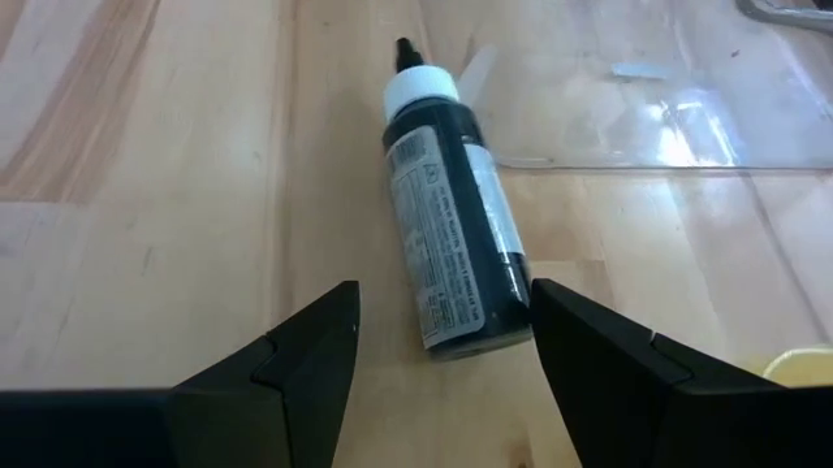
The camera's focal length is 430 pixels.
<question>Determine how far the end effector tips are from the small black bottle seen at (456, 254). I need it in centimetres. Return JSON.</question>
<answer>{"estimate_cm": 1.3}</answer>
